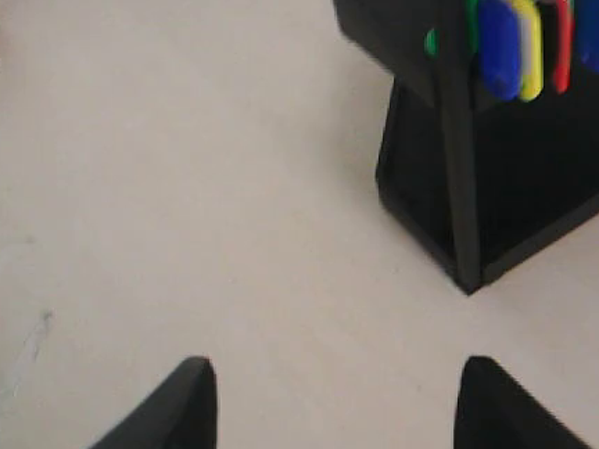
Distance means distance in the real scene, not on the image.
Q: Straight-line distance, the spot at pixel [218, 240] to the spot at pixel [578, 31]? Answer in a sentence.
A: My estimate is 30.0 cm.
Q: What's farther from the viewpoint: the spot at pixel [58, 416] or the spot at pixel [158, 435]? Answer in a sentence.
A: The spot at pixel [58, 416] is more distant.
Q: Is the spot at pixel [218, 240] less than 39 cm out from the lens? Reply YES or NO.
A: NO
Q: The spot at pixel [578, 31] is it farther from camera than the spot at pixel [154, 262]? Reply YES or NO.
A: NO
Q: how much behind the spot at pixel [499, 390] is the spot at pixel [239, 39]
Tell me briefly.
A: Just about 55.3 cm.
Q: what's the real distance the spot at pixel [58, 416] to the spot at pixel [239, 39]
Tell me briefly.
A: About 37.4 cm.
